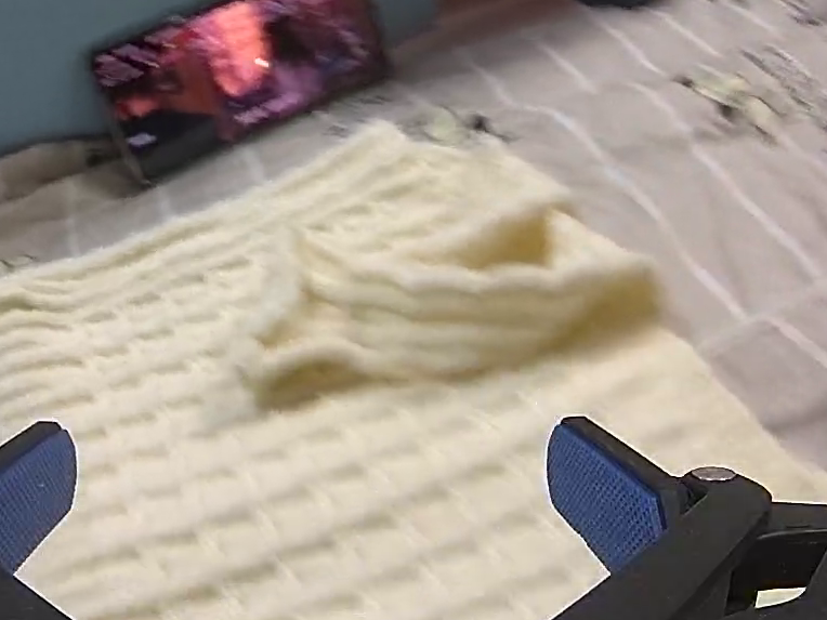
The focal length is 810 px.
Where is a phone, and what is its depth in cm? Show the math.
Location: (266, 53)
Opposite edges: (215, 4), (269, 125)
Apparent size = sqrt((269 - 215)^2 + (125 - 4)^2) = 133 px
Physical size ≈ 7.1 cm
Depth = focal length * physical size / apparent size = 810 * 7.1 / 133 = 43.2 cm
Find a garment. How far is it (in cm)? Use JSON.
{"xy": [309, 390], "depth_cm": 26.1}
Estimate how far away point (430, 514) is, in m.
0.217
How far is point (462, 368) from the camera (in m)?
0.255
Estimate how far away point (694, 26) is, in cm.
45.7
